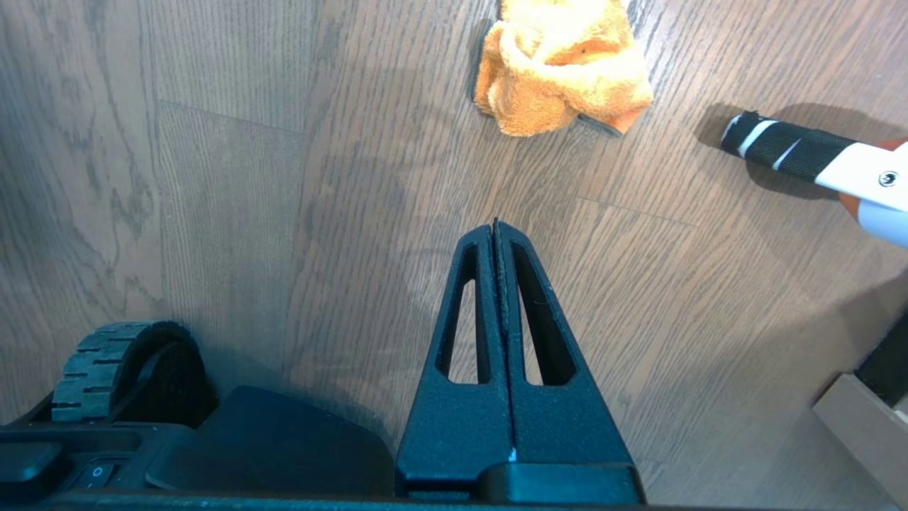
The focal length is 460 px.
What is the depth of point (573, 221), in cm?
43.3
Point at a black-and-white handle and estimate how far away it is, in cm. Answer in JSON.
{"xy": [801, 152], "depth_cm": 30.6}
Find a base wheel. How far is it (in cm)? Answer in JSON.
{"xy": [120, 369], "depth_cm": 40.4}
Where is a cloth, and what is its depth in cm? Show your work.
Location: (560, 63)
Edge pixels: (479, 68), (646, 68)
Size in the image = 646 - 479 = 167 px
Real size: about 12.6 cm
Depth = focal length * real size / size in the image = 460 * 12.6 / 167 = 34.7 cm
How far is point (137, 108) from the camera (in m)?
0.407
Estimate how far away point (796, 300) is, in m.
0.462
